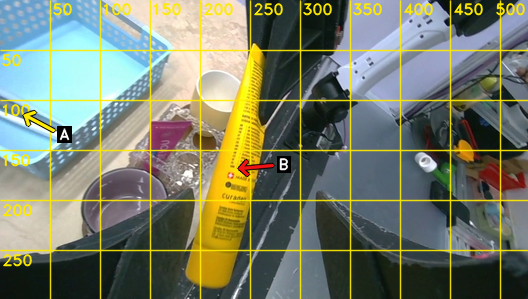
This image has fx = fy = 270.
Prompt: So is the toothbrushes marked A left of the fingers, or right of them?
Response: Left

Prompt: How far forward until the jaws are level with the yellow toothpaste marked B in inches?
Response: 0.7 inches

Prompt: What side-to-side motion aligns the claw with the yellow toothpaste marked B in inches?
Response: 0.4 inches to the left

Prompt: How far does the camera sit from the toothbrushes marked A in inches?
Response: 15.4 inches

